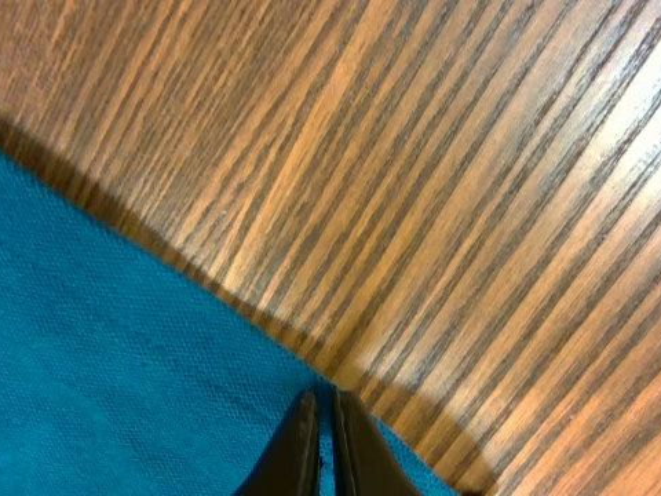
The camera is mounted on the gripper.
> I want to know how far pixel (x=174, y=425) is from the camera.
The depth of pixel (x=174, y=425) is 10.8 cm.
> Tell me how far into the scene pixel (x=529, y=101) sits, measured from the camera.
Pixel (x=529, y=101) is at a depth of 8.8 cm.
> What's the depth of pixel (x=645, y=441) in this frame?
In this image, the depth of pixel (x=645, y=441) is roughly 10.4 cm.
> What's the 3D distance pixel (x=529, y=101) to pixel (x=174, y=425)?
Going straight from pixel (x=529, y=101) to pixel (x=174, y=425) covers 10.7 cm.
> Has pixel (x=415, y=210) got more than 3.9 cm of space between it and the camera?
Yes
